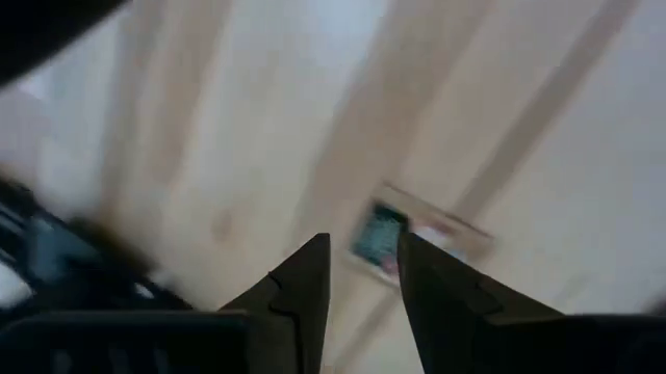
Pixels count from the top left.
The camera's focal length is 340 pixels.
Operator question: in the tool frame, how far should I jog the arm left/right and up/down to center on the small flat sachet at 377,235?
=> Move 0.018 metres to the right and 0.053 metres down.
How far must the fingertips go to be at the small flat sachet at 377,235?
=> 0.124 metres away.
